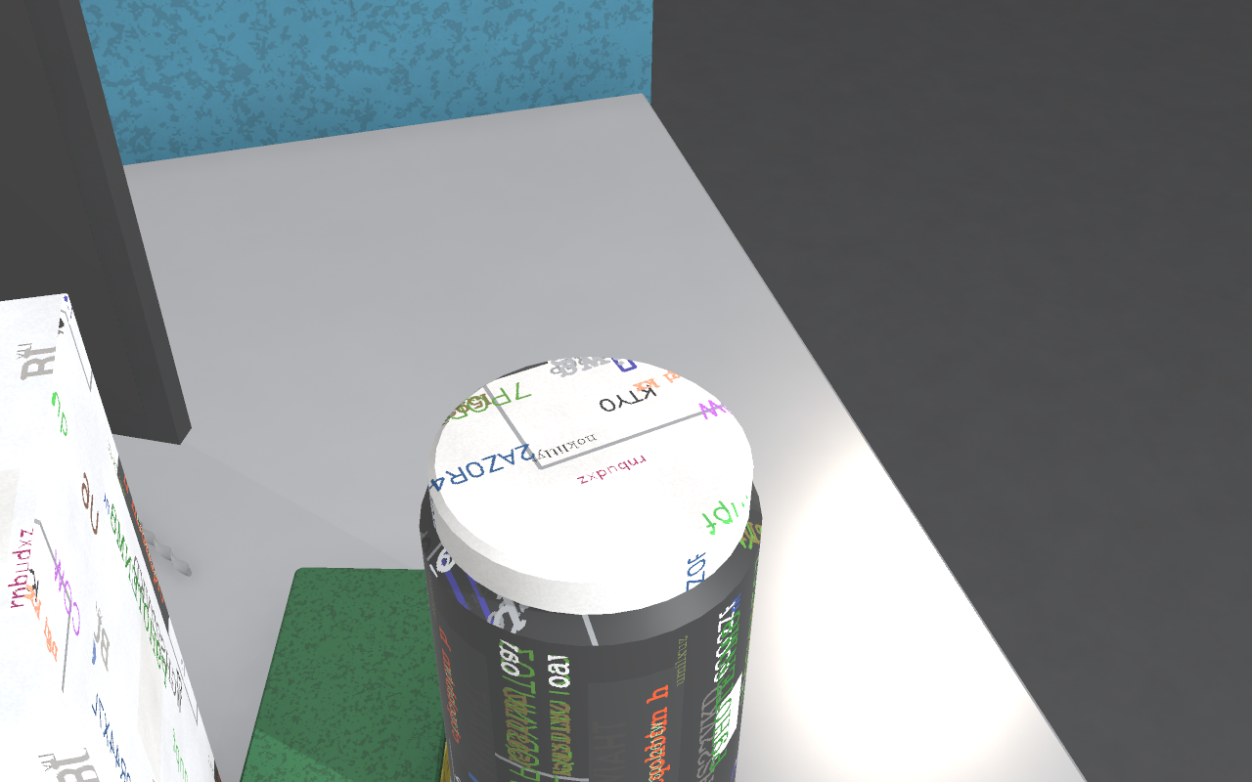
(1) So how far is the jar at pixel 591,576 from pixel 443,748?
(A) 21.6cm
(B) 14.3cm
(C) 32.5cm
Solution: (B) 14.3cm
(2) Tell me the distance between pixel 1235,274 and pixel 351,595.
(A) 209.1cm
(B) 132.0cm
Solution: (A) 209.1cm
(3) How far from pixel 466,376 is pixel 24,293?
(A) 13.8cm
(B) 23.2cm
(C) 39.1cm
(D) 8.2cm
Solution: (B) 23.2cm
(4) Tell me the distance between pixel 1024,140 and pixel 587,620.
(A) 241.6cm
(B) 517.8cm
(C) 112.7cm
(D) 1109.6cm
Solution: (A) 241.6cm
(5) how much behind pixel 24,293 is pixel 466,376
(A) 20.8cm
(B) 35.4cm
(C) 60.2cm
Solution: (A) 20.8cm
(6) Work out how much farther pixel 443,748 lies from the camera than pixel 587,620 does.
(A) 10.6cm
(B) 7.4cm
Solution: (A) 10.6cm
